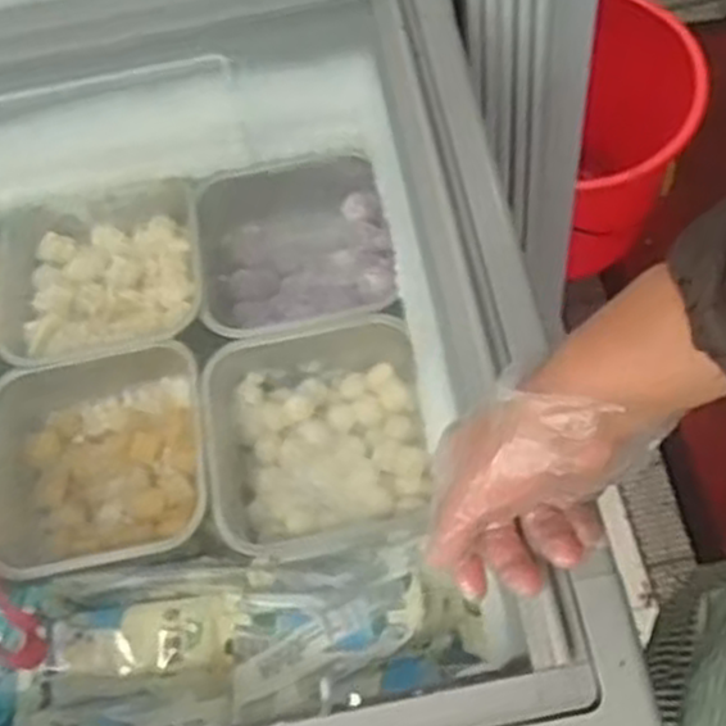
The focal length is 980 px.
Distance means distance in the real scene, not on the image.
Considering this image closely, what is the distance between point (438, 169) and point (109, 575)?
39.0 centimetres

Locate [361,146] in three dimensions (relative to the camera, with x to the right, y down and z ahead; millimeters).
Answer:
(-2, -187, 846)

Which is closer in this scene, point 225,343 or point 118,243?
point 225,343

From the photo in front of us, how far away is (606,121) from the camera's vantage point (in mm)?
1473

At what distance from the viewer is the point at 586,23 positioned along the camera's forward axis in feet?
3.424

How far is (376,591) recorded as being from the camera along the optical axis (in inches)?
27.51

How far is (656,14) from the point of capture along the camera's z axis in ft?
4.518

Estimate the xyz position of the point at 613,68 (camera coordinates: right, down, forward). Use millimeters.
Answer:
(370, -434, 1432)

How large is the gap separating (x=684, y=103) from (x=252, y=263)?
0.824m

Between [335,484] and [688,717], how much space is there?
349mm

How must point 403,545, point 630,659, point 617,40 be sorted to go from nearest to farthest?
point 630,659 < point 403,545 < point 617,40

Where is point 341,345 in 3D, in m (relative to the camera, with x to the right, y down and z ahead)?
(-0.017, -0.014, 0.811)

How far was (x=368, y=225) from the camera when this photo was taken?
86.7 centimetres

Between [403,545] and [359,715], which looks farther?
[403,545]

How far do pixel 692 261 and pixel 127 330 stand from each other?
53.3 cm

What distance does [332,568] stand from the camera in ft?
2.393

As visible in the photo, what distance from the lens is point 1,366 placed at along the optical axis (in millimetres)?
802

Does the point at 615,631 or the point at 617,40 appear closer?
the point at 615,631

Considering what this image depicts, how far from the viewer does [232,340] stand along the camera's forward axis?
0.786 m

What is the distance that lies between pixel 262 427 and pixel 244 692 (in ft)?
0.684

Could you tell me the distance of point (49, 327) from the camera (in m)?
0.834

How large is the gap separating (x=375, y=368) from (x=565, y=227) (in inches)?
22.85

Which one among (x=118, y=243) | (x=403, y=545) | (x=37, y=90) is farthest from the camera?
(x=118, y=243)
